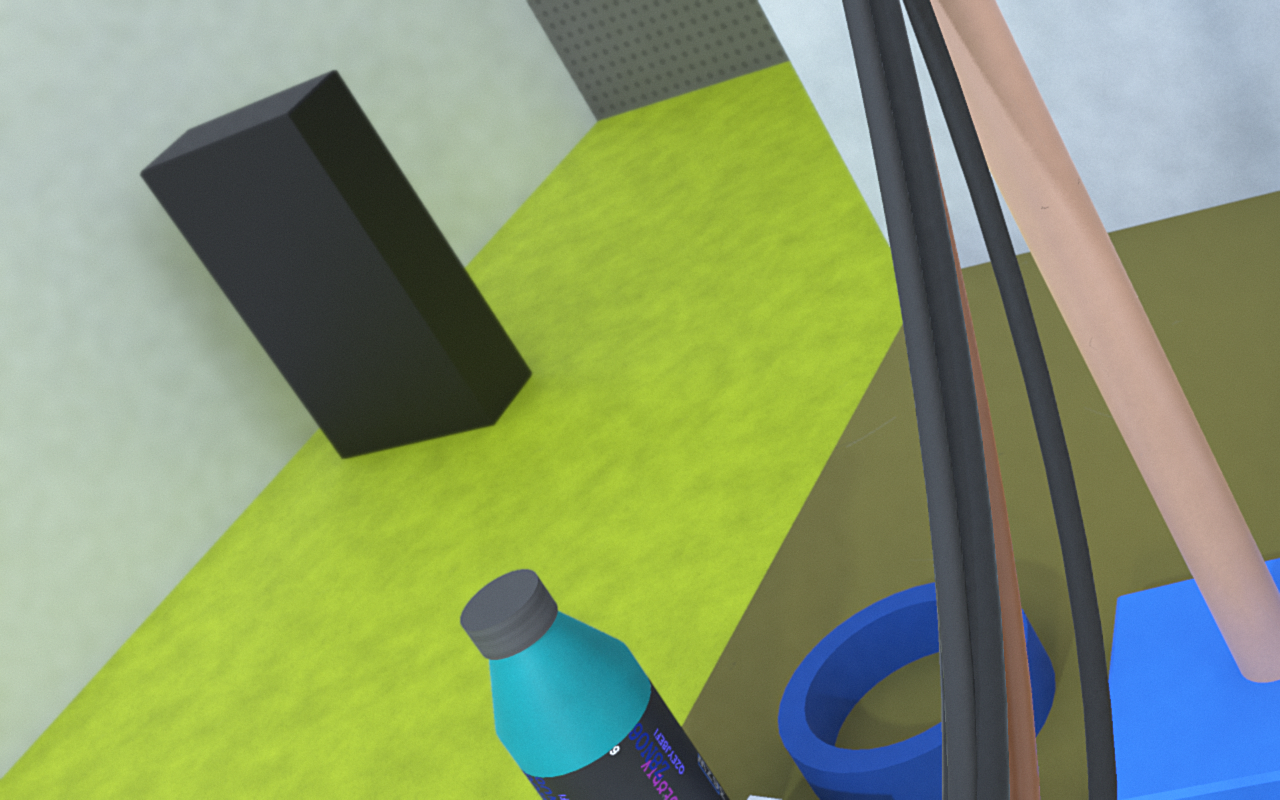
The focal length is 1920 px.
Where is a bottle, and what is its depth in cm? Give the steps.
Location: (578, 703)
Endpoints: (512, 756), (641, 669)
Apparent span = √((641 − 512)² + (756 − 669)²) = 156 px
Real span ≈ 5.1 cm
Distance from the camera = focal length × real span / apparent span = 1920 × 5.1 / 156 = 62.8 cm
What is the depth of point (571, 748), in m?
0.628
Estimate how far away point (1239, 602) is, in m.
0.586
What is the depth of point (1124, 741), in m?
0.611
